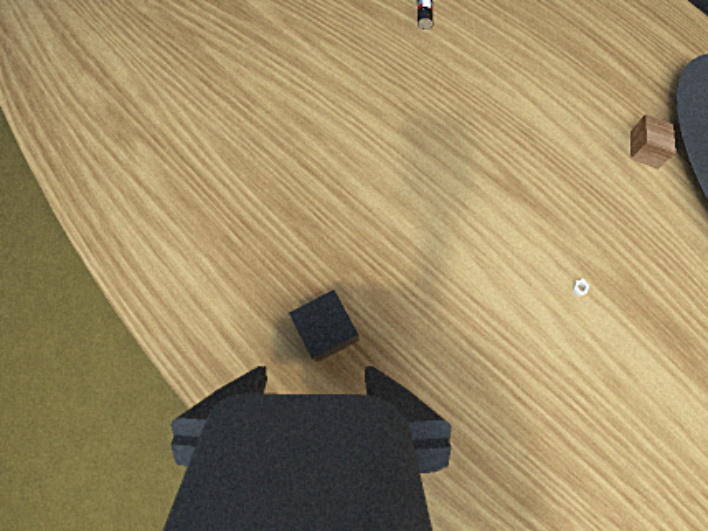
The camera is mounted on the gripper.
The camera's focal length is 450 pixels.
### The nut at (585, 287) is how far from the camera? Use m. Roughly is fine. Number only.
0.27

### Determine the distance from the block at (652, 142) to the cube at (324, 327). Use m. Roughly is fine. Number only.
0.27

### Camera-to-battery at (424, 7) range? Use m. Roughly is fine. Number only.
0.34

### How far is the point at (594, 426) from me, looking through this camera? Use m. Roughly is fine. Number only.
0.25

